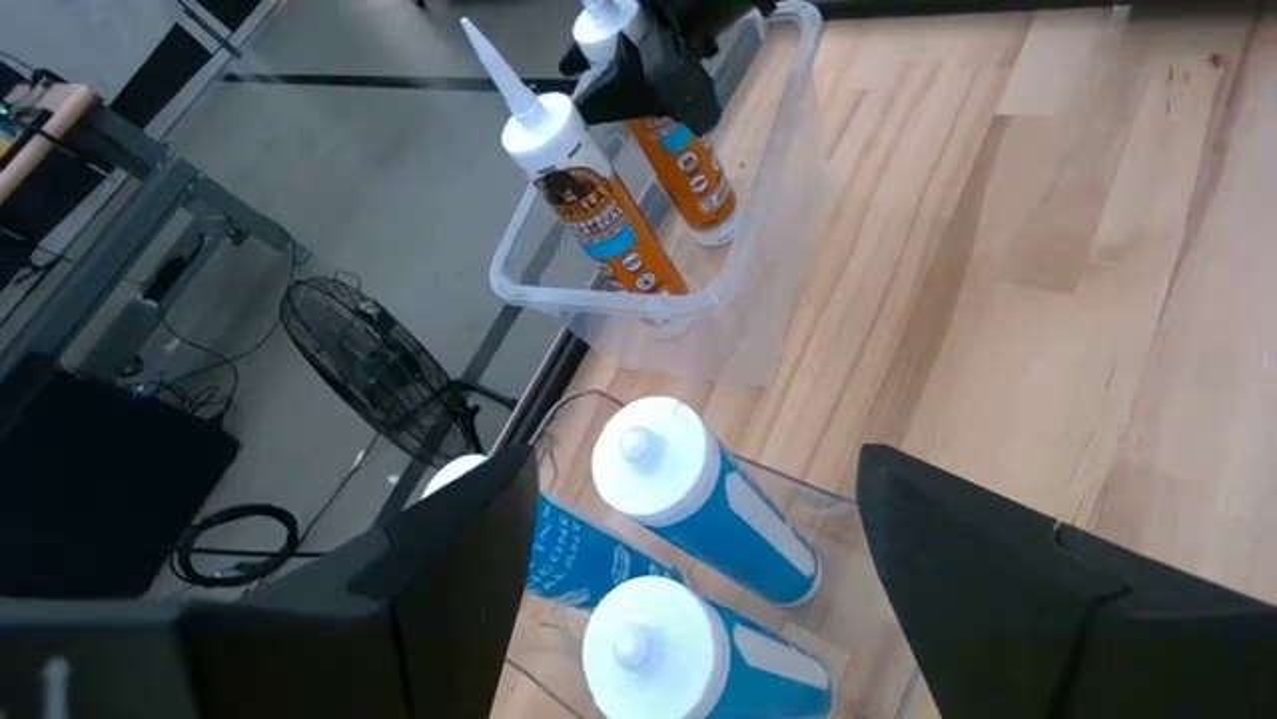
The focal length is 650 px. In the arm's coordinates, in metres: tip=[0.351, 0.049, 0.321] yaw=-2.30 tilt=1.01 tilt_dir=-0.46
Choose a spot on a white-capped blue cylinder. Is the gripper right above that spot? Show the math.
White-capped blue cylinder: at (671, 480)
Spot straight below the gripper: (895, 709)
Error right in the picture ≈ -0.046 m
Error up in the picture ≈ 0.053 m
Picture right, in the arm's axes = (cos(yaw), sin(yaw)) = (cos(-2.30), sin(-2.30)) = (-0.666, -0.746)
Picture up, in the arm's axes = (-sin(yaw), cos(yaw)) = (0.746, -0.666)
Move = error right * picture right + error up * picture up = -0.046 * (-0.666, -0.746) + 0.053 * (0.746, -0.666) = (0.070, -0.001) m
New position = tip + move = (0.351, 0.049) + (0.070, -0.001) = (0.421, 0.048) m
Length of the move = sqrt(0.070^2 + (-0.001)^2) = 0.070 m
Lined up (within 0.02 m)? 0.070 >= 0.02, so no
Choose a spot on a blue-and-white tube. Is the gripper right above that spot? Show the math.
Blue-and-white tube: at (583, 560)
Spot straight below the gripper: (895, 709)
Error right in the picture ≈ -0.119 m
Error up in the picture ≈ 0.054 m
Picture right, in the arm's axes = (cos(yaw), sin(yaw)) = (cos(-2.30), sin(-2.30)) = (-0.666, -0.746)
Picture up, in the arm's axes = (-sin(yaw), cos(yaw)) = (0.746, -0.666)
Move = error right * picture right + error up * picture up = -0.119 * (-0.666, -0.746) + 0.054 * (0.746, -0.666) = (0.120, 0.053) m
New position = tip + move = (0.351, 0.049) + (0.120, 0.053) = (0.471, 0.102) m
Length of the move = sqrt(0.120^2 + 0.053^2) = 0.131 m
Lined up (within 0.02 m)? 0.131 >= 0.02, so no
